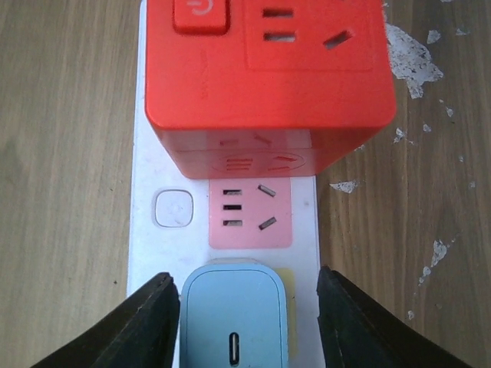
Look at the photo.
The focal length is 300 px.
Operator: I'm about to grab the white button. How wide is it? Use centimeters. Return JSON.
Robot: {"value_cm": 1.5}
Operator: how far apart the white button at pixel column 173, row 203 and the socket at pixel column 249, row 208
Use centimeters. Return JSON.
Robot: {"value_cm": 3.1}
